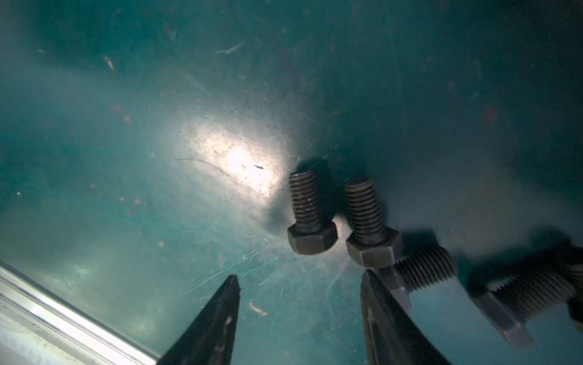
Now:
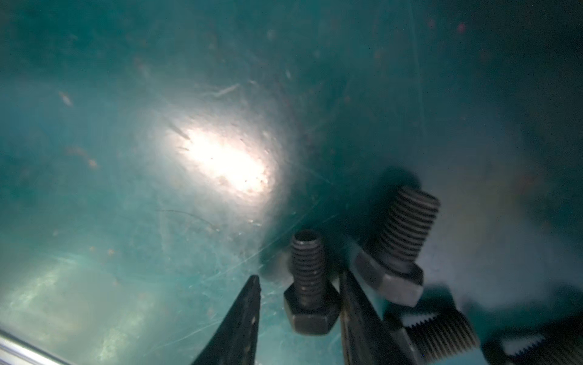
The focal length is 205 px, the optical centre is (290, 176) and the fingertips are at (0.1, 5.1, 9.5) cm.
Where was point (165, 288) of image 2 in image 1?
[181, 236]
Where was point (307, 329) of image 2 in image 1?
[305, 248]
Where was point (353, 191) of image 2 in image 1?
[341, 132]
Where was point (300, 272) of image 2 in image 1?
[296, 202]
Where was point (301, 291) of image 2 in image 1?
[299, 219]
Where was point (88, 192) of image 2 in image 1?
[121, 145]
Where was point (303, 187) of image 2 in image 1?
[298, 130]
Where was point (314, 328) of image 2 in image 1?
[312, 246]
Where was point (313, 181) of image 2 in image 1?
[307, 124]
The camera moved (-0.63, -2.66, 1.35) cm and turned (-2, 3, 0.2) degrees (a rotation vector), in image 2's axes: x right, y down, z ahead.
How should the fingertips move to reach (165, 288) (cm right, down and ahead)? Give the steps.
In image 1: (181, 236)
Lens distortion: small
With the camera's turn undone = (181, 236) rotated by (2, -3, -0.2) degrees = (168, 230)
Parallax in y = 230 − 288 = -58 px
Pixels from centre = 230 − 176 = 54 px
Depth = (focal length × move down − pixels from centre × move ahead) ÷ parallax = (205 × (-2.66) − 54 × 1.35) ÷ (-58) = (-545.3 − 72.9) ÷ (-58) = -618.2 ÷ (-58) = 10.7 cm
Right of the camera ≈ -6.6 cm
Down from the camera ≈ 5.5 cm
From the fingertips = (right, down, depth) − fingertips = (-6.6, 5.5, 10.7) − (0.1, 5.1, 9.5) = (-6.7, 0.4, 1.2) cm
Would the fingertips close on that exact spot? no
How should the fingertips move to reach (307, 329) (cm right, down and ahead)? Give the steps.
In image 1: (305, 248)
Lens distortion: small
With the camera's turn undone = (305, 248) rotated by (2, -3, -0.2) degrees = (294, 240)
Parallax in y = 240 − 329 = -89 px
Pixels from centre = 240 − 176 = 64 px
Depth = (focal length × move down − pixels from centre × move ahead) ÷ parallax = (205 × (-2.66) − 64 × 1.35) ÷ (-89) = (-545.3 − 86.4) ÷ (-89) = -631.7 ÷ (-89) = 7.1 cm
Right of the camera ≈ 0.6 cm
Down from the camera ≈ 5.0 cm
From the fingertips = (right, down, depth) − fingertips = (0.6, 5.0, 7.1) − (0.1, 5.1, 9.5) = (0.5, -0.1, -2.4) cm
Would the fingertips close on that exact spot? maybe
